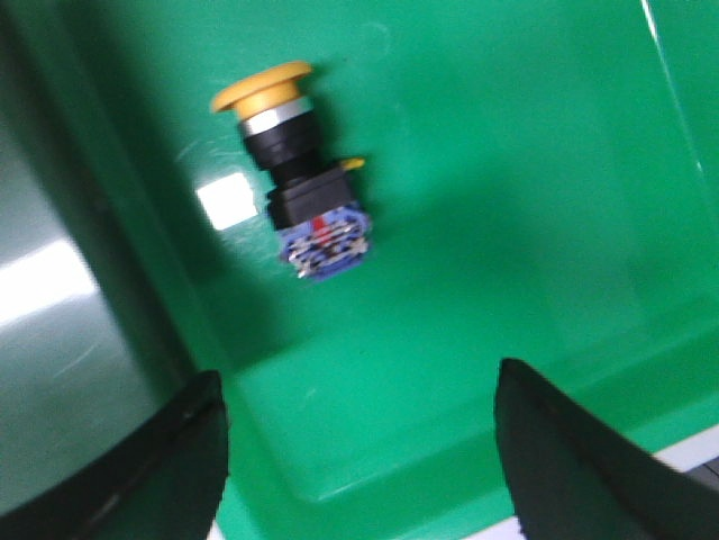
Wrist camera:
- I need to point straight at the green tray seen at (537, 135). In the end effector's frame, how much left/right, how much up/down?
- 7.4 cm right; 3.8 cm up
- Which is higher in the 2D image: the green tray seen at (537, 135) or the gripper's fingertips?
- The green tray seen at (537, 135)
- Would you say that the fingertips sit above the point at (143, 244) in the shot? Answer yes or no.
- No
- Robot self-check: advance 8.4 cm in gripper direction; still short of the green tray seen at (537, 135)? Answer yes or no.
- Yes
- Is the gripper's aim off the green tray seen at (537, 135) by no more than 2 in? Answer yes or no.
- No
